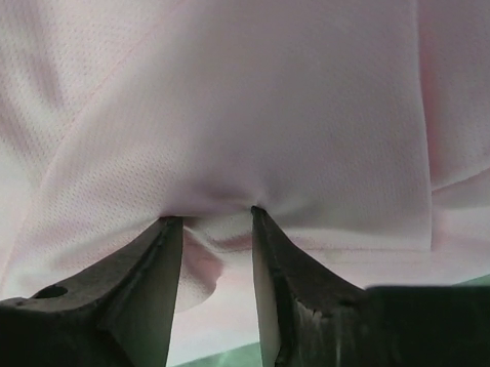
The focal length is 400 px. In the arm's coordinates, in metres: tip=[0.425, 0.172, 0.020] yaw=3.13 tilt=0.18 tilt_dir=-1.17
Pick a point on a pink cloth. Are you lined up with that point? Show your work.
Pink cloth: at (100, 80)
Spot straight below the gripper: (216, 218)
Offset right in the image ≈ -0.031 m
Offset up in the image ≈ 0.058 m
Image right, in the arm's axes = (cos(yaw), sin(yaw)) = (cos(3.13), sin(3.13)) = (-1.000, 0.012)
Image up, in the arm's axes = (-sin(yaw), cos(yaw)) = (-0.012, -1.000)
Move = offset right * image right + offset up * image up = -0.031 * (-1.000, 0.012) + 0.058 * (-0.012, -1.000) = (0.030, -0.058) m
New position = tip + move = (0.425, 0.172) + (0.030, -0.058) = (0.455, 0.114) m
Length of the move = sqrt(0.030^2 + (-0.058)^2) = 0.065 m
Lined up (within 0.02 m)? 0.065 >= 0.02, so no
